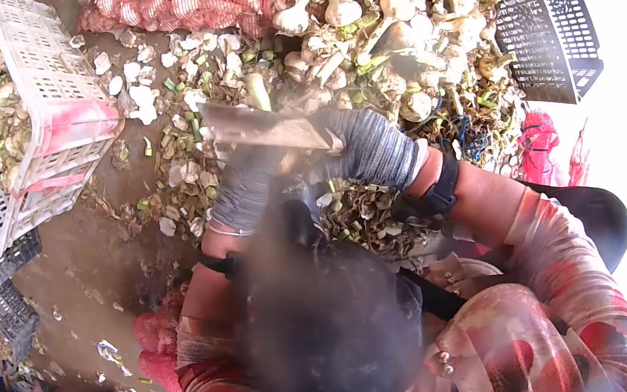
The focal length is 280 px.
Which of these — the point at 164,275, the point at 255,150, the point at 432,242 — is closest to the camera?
the point at 255,150

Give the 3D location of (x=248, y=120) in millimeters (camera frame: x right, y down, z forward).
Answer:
(-56, -65, 229)

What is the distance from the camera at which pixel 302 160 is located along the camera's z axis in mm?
351

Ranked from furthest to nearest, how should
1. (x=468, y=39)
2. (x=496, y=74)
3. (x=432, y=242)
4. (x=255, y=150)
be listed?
(x=432, y=242), (x=496, y=74), (x=468, y=39), (x=255, y=150)

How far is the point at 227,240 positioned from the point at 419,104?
0.416 m

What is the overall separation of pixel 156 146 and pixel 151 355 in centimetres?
46.2

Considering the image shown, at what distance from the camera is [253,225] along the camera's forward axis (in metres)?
0.317

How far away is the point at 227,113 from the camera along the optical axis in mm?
216

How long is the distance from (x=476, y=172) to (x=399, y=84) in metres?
0.228

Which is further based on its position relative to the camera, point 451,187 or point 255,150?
point 255,150

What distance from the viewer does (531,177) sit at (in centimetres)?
62.9

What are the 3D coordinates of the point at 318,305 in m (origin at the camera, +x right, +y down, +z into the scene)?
(0.004, 0.074, 0.176)

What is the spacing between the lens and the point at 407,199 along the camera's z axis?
1.017 feet

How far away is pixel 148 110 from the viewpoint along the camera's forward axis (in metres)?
0.465

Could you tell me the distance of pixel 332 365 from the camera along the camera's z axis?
145mm

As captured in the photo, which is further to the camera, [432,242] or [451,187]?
[432,242]

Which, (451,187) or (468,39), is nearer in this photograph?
(451,187)

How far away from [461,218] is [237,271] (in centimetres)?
26.5

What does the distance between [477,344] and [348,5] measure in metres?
0.433

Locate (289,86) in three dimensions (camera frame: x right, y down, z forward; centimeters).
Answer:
(-4.5, -20.9, 49.7)

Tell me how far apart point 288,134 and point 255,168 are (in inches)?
2.80

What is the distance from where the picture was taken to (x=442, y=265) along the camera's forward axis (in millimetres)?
360

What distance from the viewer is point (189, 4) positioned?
0.313 metres
